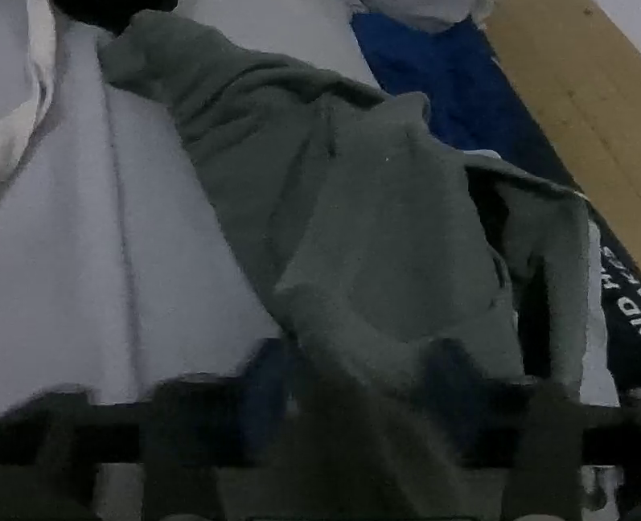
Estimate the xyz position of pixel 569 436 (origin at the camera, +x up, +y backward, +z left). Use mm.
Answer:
(-26, -79, -35)

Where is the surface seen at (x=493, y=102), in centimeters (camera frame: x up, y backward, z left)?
(25.0, -91.1, -27.4)

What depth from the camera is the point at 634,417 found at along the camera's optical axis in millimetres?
81

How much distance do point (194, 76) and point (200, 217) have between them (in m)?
0.07

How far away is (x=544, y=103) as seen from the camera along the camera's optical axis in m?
1.14

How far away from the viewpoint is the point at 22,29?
24.3 cm

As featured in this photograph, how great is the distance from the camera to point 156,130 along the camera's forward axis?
28.9 centimetres

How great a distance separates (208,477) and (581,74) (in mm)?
1233

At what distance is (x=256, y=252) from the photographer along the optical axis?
0.28 m

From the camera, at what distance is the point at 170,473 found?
2.86 inches

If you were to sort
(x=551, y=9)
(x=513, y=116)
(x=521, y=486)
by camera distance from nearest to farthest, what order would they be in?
(x=521, y=486)
(x=513, y=116)
(x=551, y=9)

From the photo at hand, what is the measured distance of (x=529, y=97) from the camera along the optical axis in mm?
1163

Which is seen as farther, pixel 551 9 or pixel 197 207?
pixel 551 9

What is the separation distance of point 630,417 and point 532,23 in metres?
1.31

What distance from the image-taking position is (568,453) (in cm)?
7.5

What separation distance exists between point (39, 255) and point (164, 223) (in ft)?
0.24

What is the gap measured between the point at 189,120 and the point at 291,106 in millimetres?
56

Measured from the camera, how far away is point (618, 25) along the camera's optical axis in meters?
1.09

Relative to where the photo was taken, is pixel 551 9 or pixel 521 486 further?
pixel 551 9

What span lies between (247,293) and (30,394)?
12.9cm

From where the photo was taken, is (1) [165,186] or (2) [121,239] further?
(1) [165,186]

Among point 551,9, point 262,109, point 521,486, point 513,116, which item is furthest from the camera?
point 551,9

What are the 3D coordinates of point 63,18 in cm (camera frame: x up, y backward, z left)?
(11.7, -26.5, 13.0)
